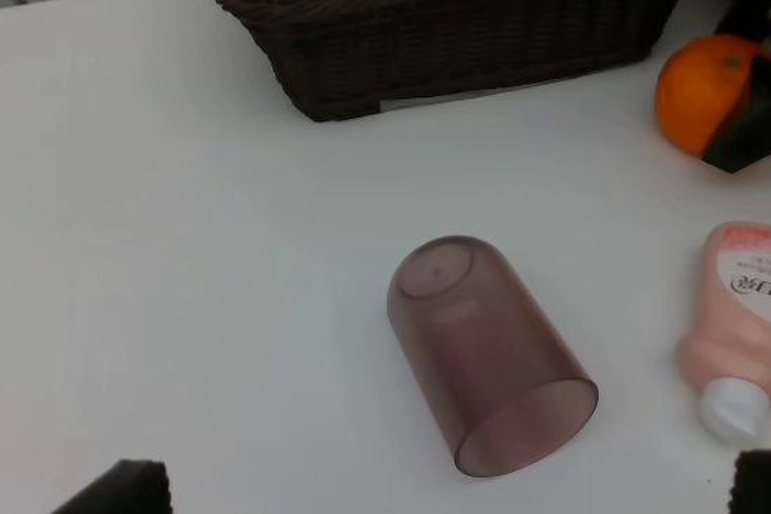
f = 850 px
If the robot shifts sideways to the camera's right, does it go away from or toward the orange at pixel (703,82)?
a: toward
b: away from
a
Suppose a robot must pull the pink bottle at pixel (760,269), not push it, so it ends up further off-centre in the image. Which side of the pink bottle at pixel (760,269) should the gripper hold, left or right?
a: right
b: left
a
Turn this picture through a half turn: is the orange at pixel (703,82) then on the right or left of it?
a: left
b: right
a
